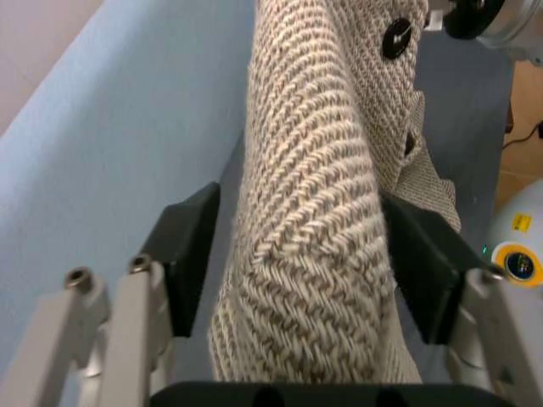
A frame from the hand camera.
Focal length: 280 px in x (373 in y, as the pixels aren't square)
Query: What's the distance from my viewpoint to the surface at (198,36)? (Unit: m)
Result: ~0.637 m
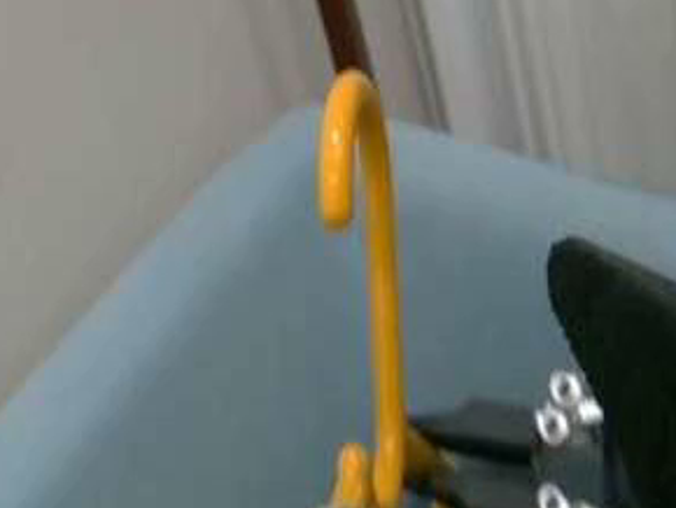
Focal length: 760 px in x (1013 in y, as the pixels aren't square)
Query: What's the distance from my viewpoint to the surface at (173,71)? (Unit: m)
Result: ~0.882 m
